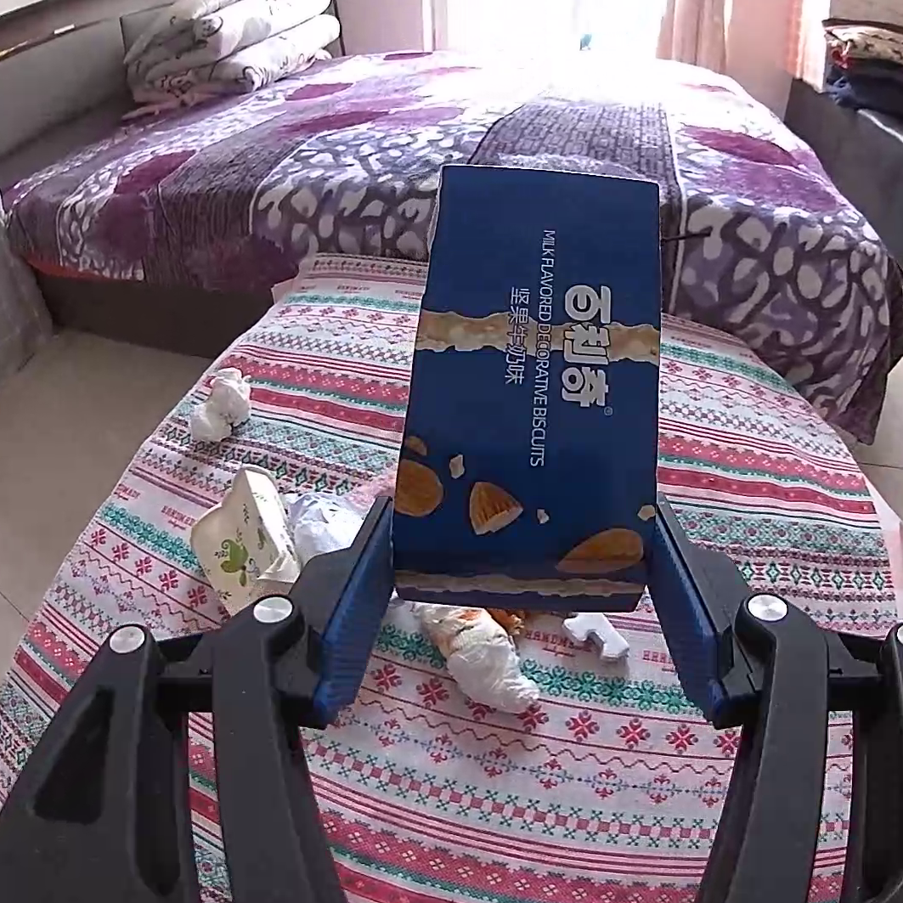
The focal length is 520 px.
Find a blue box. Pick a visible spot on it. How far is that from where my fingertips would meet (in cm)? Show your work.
Where the fingertips would meet: at (519, 515), depth ≈ 13.1 cm
Blue box: at (528, 466), depth ≈ 10.3 cm
Ahead = object depth − fingertip depth = 10.3 − 13.1 = -2.8 cm
Right of the fingertips ≈ 0.2 cm
Down from the fingertips ≈ -1.7 cm
Distance = √(ahead² + right² + down²) = √((-2.8)² + 0.2² + (-1.7)²) = 3.3 cm
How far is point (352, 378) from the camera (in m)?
0.42
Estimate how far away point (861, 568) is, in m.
0.29
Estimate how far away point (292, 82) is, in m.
1.25
